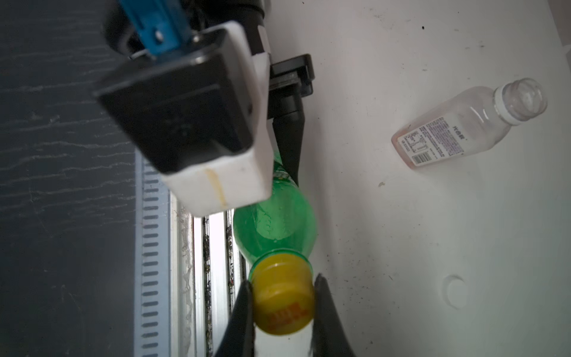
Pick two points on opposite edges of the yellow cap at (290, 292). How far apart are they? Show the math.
True span ≈ 2.5 cm
Opposite edges: (253, 296), (313, 290)
Span in the image = √((313 - 253)² + (296 - 290)²) = 60 px
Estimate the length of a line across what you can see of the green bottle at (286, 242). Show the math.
True span ≈ 4.7 cm
Opposite edges: (242, 253), (316, 235)
Span in the image = √((316 - 242)² + (253 - 235)²) = 76 px
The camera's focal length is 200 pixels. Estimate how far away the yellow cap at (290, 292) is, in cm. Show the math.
Depth = focal length · true span / span in the image = 200 · 2.5 / 60 = 8.3 cm
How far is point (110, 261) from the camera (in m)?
0.247
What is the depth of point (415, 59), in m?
0.368
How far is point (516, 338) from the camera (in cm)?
31.5
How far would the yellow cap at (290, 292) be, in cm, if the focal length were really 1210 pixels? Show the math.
Depth = focal length · true span / span in the image = 1210 · 2.5 / 60 = 50.4 cm
